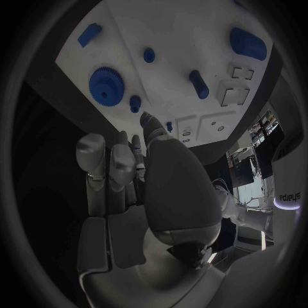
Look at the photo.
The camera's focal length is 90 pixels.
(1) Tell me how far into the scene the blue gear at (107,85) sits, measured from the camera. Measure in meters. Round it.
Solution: 0.10 m
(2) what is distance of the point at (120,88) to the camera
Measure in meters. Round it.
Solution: 0.12 m
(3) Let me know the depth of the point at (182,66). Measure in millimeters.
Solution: 92 mm
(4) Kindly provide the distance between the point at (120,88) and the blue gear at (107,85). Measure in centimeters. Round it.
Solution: 2 cm
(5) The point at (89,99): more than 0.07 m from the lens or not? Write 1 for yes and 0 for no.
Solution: 1
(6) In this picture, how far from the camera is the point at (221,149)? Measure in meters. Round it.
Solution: 0.39 m
